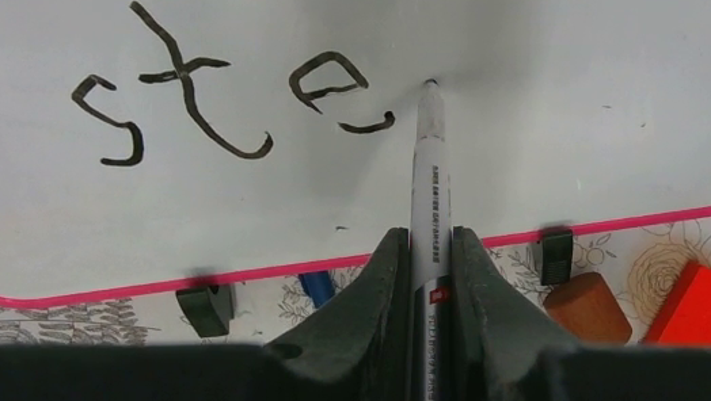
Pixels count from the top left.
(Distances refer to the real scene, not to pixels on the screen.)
distance from point (482,262) to point (396,184) is roughly 4 inches
Comparing how far point (440,384) and point (125,226) are from the camera, the nearer is point (440,384).
Along the camera's viewing axis, point (396,184) is 9 inches out.
The distance separating point (440,384) and point (125,226) is roughly 7 inches.
Comparing point (376,221) and point (407,351), the more distant object is point (376,221).
The distance between the camera and point (482,39) comes out to 7 inches.
